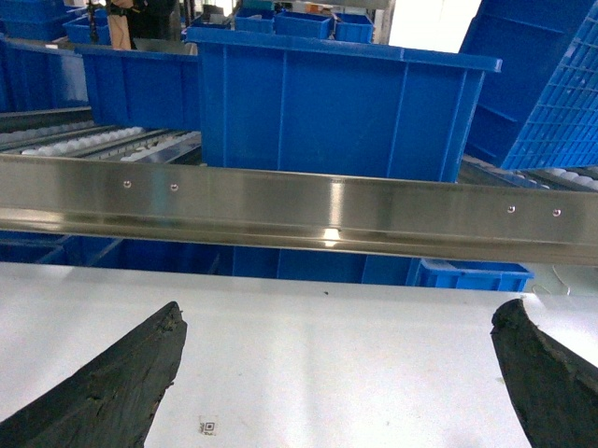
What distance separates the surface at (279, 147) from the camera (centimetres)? 44.7 cm
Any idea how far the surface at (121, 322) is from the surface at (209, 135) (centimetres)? 25.5 cm
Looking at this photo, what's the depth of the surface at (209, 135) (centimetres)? 45.1 cm
